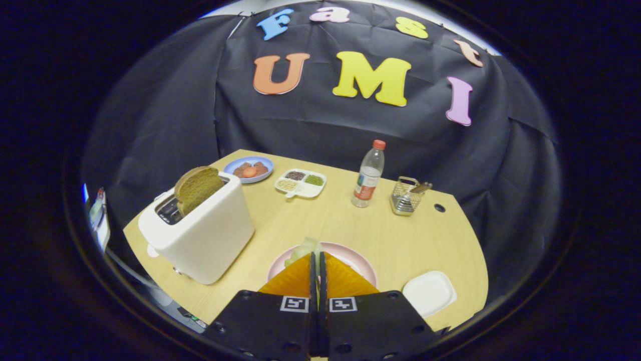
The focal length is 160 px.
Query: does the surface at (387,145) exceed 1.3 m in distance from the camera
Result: no
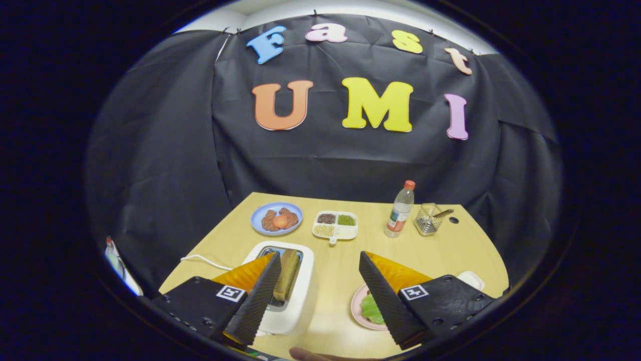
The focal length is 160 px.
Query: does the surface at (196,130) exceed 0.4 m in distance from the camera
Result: yes
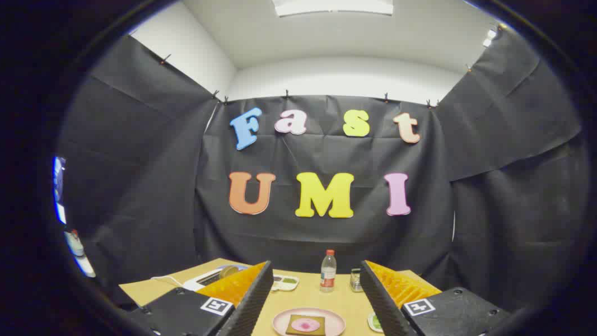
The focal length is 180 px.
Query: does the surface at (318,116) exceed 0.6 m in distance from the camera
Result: yes
